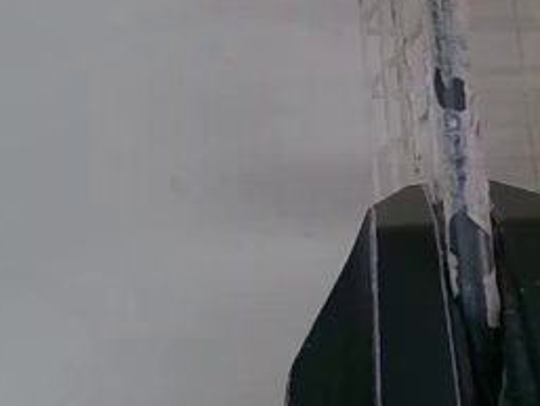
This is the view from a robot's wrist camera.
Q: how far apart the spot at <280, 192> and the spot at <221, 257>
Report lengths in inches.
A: 0.7 in
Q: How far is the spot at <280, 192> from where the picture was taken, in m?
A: 0.171 m
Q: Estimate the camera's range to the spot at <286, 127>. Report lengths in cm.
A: 17.3 cm
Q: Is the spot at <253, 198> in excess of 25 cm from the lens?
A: no
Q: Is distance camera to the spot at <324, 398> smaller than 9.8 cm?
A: yes
